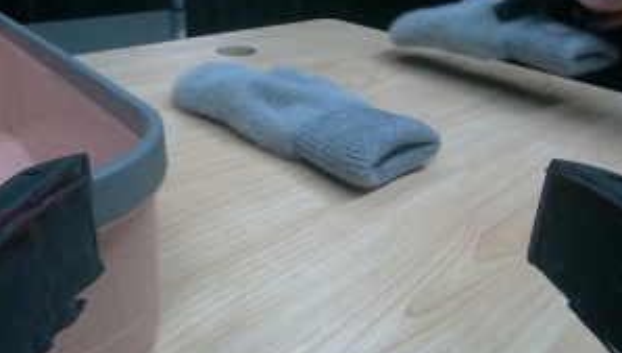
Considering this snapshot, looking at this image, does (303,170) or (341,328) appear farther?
(303,170)

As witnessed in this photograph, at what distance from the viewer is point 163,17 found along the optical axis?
5.349ft

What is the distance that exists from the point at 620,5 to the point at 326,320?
352 mm

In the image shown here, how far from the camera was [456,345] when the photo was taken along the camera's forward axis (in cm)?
19.1

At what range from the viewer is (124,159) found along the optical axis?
0.121 meters

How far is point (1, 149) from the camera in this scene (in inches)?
11.63

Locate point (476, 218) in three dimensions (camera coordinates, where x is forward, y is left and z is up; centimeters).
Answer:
(27.3, -9.5, -2.4)

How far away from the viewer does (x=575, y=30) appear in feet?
1.328

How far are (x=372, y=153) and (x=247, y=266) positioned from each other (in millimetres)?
102

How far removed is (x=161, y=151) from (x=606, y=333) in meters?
0.116

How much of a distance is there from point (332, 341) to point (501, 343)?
2.73 inches

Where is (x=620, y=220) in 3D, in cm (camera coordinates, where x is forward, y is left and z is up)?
(7.6, -4.8, -0.7)

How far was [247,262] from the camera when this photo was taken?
0.224 m

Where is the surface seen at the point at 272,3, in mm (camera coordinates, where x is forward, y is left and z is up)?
(1980, 174, 772)

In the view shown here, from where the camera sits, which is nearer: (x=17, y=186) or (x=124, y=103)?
(x=17, y=186)

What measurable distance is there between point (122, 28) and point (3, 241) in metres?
1.705

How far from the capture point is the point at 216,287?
20.7 cm

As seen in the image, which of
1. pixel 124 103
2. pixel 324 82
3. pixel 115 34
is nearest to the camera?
pixel 124 103

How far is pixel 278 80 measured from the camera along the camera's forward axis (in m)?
0.361

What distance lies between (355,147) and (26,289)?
225 millimetres

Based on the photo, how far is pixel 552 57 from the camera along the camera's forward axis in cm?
40.6

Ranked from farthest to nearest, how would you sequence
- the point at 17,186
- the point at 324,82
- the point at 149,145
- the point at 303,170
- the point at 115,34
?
the point at 115,34 → the point at 324,82 → the point at 303,170 → the point at 149,145 → the point at 17,186
